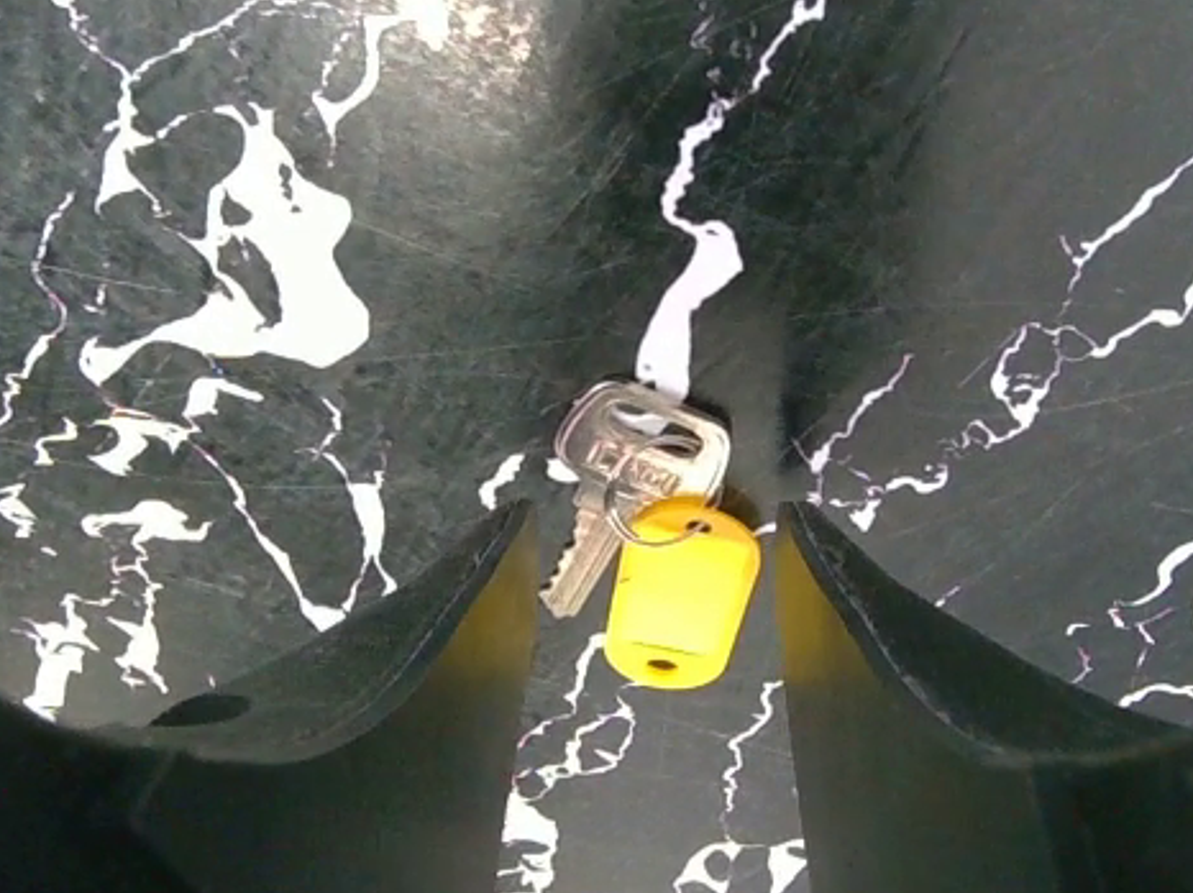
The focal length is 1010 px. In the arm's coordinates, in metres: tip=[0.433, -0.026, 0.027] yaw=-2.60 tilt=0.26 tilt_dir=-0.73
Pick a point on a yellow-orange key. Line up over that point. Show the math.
Yellow-orange key: pixel (682, 589)
Going straight down, the gripper lands at: (659, 477)
Offset right in the image ≈ 0.004 m
Offset up in the image ≈ -0.023 m
Image right, in the arm's axes = (cos(yaw), sin(yaw)) = (cos(-2.60), sin(-2.60)) = (-0.857, -0.516)
Image up, in the arm's axes = (-sin(yaw), cos(yaw)) = (0.516, -0.857)
Move = offset right × image right + offset up × image up = 0.004 × (-0.857, -0.516) + (-0.023) × (0.516, -0.857) = (-0.015, 0.018) m
New position = tip + move = (0.433, -0.026) + (-0.015, 0.018) = (0.418, -0.008) m
Length of the move = √((-0.015)² + 0.018²) = 0.023 m
Lined up already (within 0.02 m)? 0.023 ≥ 0.02, so no
